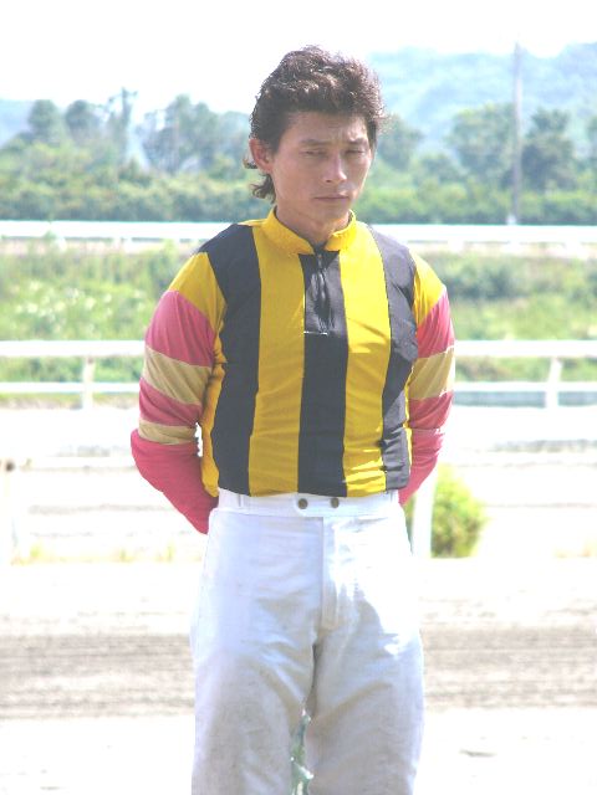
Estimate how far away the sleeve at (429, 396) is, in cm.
768.0
